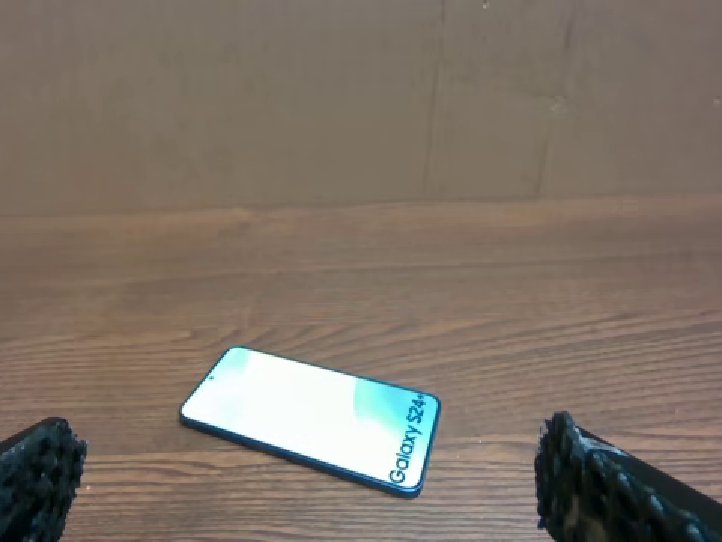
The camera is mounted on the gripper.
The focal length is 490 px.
the surface at (641,142) / the surface at (164,59) distance = 58 cm
true distance the surface at (32,92) to the brown cardboard wall at (286,106) = 29 cm
farther from lens, the surface at (485,300) or the brown cardboard wall at (286,106) = the brown cardboard wall at (286,106)
the surface at (641,142) depth from viewpoint = 63 cm
camera depth of the surface at (32,92) = 51 cm
spatial distance the surface at (9,520) to the surface at (485,300) = 40 cm
the surface at (384,47) depth estimate = 54 cm
